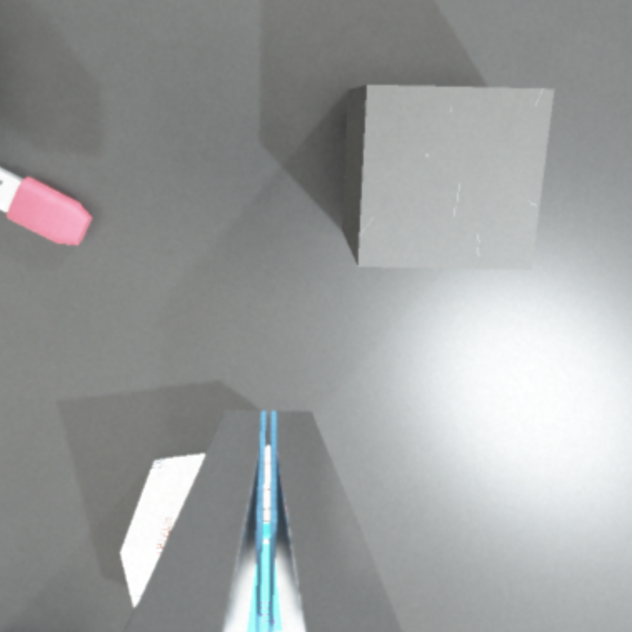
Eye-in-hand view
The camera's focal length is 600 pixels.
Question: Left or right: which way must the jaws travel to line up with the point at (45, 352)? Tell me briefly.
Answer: Measured against the claw, the point at (45, 352) lies left.

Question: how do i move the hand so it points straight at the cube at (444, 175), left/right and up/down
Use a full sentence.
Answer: Before approaching the cube at (444, 175), the arm must first move 4.8 cm to the right and 5.4 cm up.

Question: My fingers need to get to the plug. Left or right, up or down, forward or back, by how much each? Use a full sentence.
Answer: My fingers reach the plug once I move 7.9 cm to the left, 4.1 cm up and 9.2 cm forward.

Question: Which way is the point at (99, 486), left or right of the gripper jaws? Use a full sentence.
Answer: To reach the point at (99, 486), the hand has to go left.

